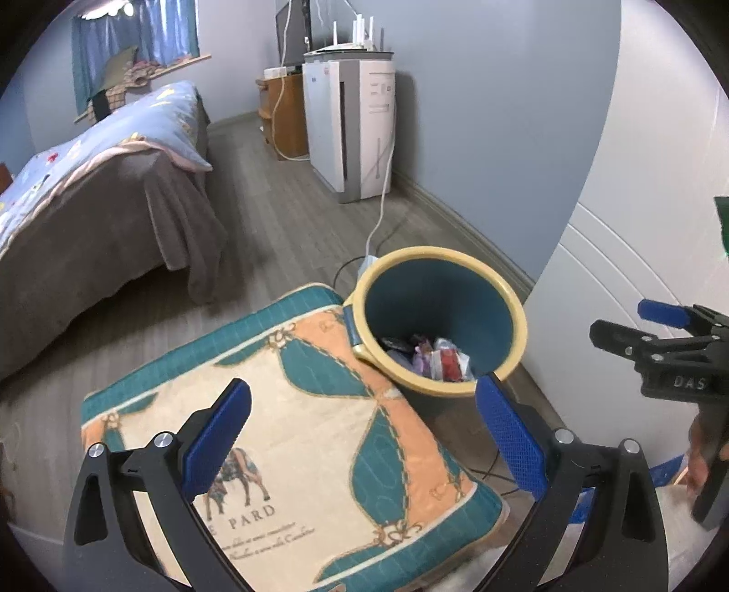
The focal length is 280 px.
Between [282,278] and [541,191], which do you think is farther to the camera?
[282,278]

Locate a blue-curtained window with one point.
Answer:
[136,36]

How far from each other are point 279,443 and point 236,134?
2531 millimetres

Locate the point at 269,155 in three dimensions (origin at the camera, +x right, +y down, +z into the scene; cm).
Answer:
(-58.5, -89.6, 148.9)

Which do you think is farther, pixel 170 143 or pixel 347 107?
pixel 347 107

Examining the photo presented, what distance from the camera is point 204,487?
61 mm

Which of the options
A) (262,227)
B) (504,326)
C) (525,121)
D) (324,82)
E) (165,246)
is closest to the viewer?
(504,326)

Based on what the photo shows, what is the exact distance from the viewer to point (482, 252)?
82.5 cm

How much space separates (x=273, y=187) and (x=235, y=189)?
0.211 meters

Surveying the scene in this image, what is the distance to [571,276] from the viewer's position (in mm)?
404

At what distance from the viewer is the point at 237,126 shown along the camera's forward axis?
217.0 cm

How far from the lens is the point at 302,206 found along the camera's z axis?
3.476ft

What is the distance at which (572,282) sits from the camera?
405 mm

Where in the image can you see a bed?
[105,181]

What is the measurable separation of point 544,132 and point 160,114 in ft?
3.439

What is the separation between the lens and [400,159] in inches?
41.18

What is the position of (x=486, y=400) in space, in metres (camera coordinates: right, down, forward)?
(0.047, 0.039, 0.097)

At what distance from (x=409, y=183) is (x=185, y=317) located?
94.2cm

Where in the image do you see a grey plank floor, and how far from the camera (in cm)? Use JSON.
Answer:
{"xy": [291, 218], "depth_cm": 99.8}

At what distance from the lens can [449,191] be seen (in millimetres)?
873
